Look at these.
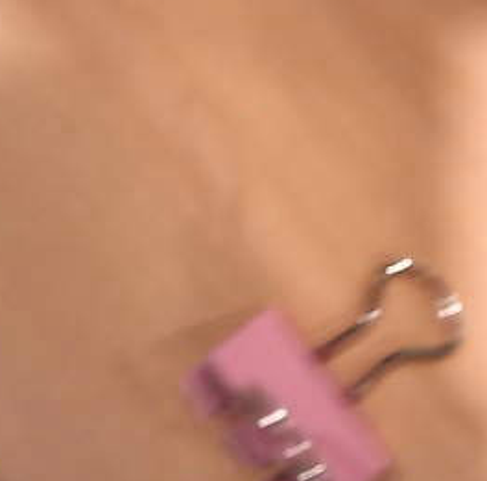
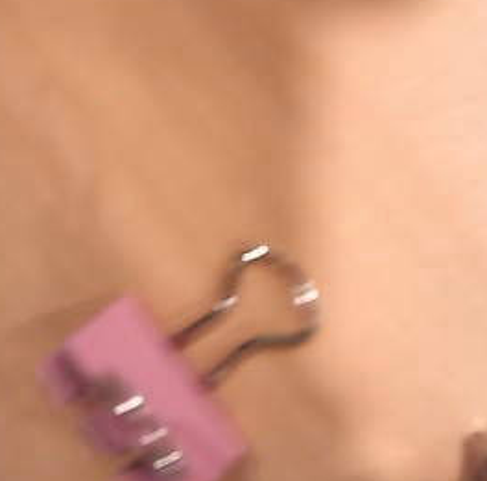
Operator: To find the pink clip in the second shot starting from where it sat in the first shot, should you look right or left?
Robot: left
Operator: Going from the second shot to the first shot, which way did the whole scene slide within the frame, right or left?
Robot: right
